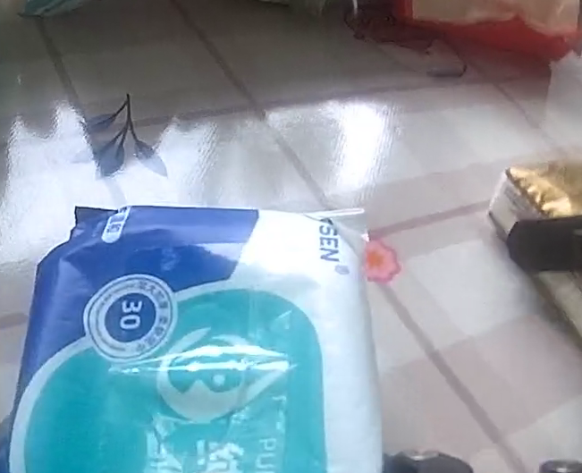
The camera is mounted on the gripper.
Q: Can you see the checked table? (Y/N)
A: Y
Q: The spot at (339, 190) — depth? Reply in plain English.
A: Around 0.269 m.
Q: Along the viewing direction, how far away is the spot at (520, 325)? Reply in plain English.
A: Somewhere near 0.249 m.
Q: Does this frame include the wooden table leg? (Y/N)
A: N
